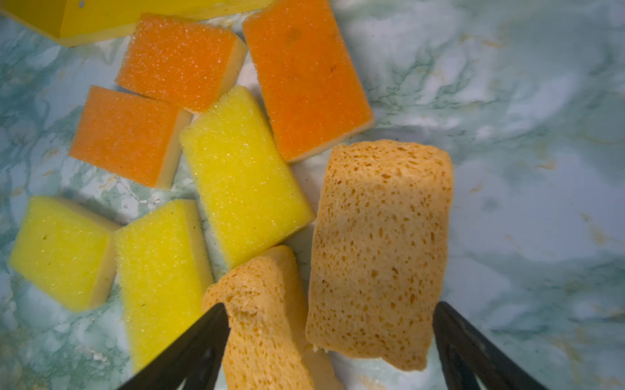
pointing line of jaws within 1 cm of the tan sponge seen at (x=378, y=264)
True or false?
False
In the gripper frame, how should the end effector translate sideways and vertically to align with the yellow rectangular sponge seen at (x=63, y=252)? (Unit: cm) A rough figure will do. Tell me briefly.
Move 24 cm left and 5 cm down.
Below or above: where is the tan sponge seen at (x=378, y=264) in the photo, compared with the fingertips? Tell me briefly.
In the photo, the tan sponge seen at (x=378, y=264) is above the fingertips.
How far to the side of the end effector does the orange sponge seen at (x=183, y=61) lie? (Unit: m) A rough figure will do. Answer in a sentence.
Seen from the wrist camera, the orange sponge seen at (x=183, y=61) is offset from the fingertips by 0.12 m left.
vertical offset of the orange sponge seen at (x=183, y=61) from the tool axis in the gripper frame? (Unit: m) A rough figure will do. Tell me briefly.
Shift 0.10 m up.
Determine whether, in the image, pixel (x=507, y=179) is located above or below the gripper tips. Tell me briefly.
Pixel (x=507, y=179) appears above the gripper tips in the image.
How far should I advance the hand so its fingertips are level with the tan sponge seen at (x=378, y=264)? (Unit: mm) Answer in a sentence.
Ignoring sideways offset, the tan sponge seen at (x=378, y=264) is ahead of the fingertips along the approach axis by 24 mm.
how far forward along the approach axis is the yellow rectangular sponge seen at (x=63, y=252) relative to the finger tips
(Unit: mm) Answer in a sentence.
The gripper's remaining advance to be level with the yellow rectangular sponge seen at (x=63, y=252) is 91 mm.
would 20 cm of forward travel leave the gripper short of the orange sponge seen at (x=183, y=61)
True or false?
False
